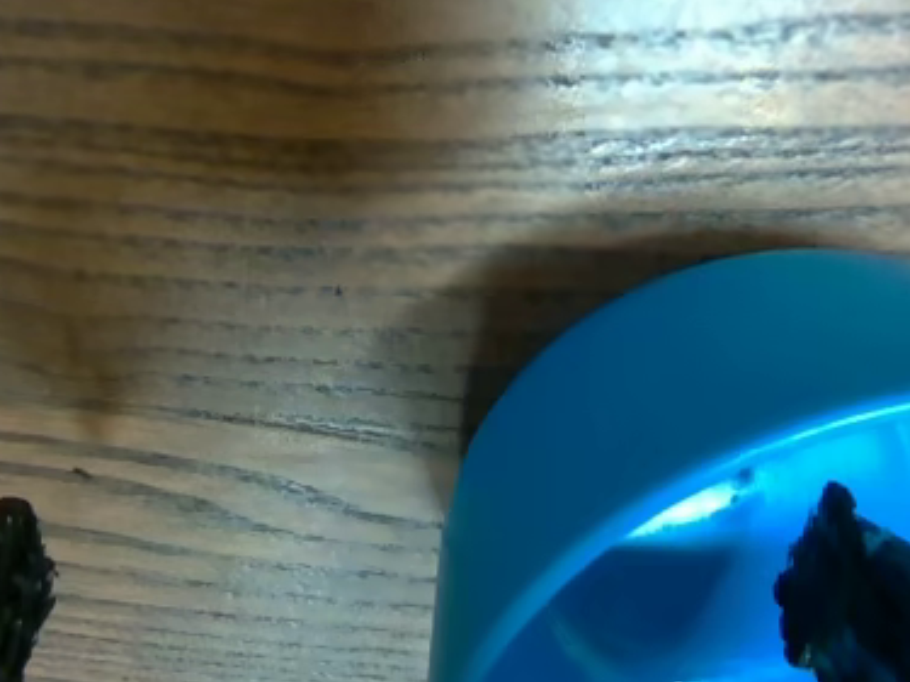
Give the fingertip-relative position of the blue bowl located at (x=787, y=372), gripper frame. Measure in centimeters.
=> Should be 3.1 centimeters to the right, 3.5 centimeters up and 1.5 centimeters back.
